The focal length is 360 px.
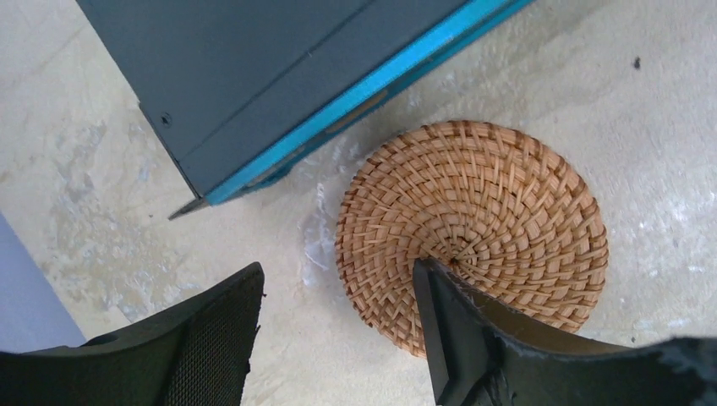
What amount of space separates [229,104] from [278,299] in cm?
10.7

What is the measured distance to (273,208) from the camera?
0.572ft

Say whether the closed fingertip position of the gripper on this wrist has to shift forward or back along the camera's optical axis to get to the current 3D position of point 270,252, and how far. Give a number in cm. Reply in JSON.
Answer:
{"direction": "forward", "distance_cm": 3.4}

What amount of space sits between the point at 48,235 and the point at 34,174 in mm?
40

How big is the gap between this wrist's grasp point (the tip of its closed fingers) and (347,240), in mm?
17

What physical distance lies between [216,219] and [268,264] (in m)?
0.036

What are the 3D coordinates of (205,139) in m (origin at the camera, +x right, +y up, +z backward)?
(-0.055, 0.023, -0.125)

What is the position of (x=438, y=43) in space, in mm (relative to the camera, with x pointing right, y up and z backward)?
(19, 43, -95)

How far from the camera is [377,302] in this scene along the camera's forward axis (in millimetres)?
165

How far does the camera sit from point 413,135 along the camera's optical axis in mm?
142

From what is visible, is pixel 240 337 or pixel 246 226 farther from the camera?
pixel 246 226

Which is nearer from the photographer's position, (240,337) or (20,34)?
(240,337)

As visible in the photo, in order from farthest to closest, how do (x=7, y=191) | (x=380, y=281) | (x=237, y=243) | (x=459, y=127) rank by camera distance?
(x=7, y=191)
(x=237, y=243)
(x=380, y=281)
(x=459, y=127)

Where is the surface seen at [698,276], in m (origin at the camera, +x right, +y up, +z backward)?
(0.117, -0.024, -0.126)

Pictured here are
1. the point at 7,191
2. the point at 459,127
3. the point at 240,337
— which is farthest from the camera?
the point at 7,191

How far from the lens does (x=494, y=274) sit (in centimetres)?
14.5

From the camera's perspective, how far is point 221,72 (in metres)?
0.117

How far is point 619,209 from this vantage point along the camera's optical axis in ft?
0.422

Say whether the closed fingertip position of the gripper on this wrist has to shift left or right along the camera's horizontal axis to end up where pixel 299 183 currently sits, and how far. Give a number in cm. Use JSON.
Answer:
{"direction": "left", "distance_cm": 2.2}

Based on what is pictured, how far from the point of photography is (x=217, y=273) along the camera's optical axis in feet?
0.645

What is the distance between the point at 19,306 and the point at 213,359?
0.895ft

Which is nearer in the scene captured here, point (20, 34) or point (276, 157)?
point (276, 157)

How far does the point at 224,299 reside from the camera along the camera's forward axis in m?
0.103

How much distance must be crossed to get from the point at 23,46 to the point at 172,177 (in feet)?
0.373

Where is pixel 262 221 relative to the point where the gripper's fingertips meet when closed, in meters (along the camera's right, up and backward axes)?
(-0.042, 0.018, -0.030)

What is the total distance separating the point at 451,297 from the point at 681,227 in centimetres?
9.1

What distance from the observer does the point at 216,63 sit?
117mm
